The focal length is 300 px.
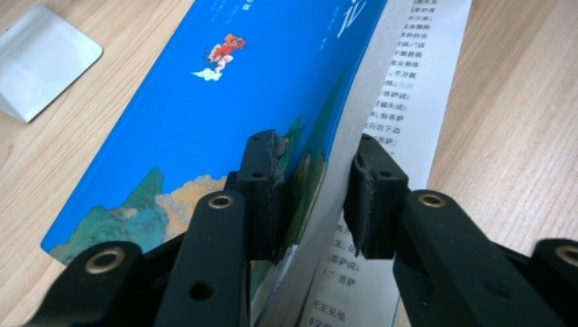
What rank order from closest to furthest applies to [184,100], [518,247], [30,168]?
[518,247], [184,100], [30,168]

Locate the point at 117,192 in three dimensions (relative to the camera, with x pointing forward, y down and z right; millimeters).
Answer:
(143, 14, -83)

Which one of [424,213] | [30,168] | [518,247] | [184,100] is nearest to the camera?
[424,213]

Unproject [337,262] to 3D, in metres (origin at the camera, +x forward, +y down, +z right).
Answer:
(0.141, 0.047, 0.023)

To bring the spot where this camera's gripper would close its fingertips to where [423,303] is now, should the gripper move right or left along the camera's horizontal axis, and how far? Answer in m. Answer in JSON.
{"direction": "right", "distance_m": 0.019}

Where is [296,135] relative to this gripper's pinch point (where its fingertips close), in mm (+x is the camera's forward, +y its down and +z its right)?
(9, -13, -7)

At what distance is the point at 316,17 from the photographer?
0.534 ft

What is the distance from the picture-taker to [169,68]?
0.176 metres

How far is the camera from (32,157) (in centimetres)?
21.6

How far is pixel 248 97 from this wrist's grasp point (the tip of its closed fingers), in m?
0.061

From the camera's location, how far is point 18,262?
7.17 inches

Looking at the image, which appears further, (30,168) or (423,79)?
(30,168)

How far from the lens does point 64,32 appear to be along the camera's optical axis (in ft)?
0.885

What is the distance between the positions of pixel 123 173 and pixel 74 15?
0.762 feet

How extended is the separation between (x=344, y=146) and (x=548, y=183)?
114 millimetres

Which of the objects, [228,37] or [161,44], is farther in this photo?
[161,44]

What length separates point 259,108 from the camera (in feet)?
0.474

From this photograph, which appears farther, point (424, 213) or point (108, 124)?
point (108, 124)

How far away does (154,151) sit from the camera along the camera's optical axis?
15.1cm

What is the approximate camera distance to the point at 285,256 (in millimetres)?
82

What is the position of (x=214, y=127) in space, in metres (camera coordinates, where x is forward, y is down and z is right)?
(0.148, -0.018, -0.037)

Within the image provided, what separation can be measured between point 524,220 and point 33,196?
288 millimetres

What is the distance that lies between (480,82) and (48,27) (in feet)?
1.191

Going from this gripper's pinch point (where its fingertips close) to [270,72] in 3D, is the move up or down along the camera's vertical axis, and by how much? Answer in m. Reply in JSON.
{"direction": "up", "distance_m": 0.049}

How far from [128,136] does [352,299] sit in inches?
5.61

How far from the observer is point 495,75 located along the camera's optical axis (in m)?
0.162

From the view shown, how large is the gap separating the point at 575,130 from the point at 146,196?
206 mm
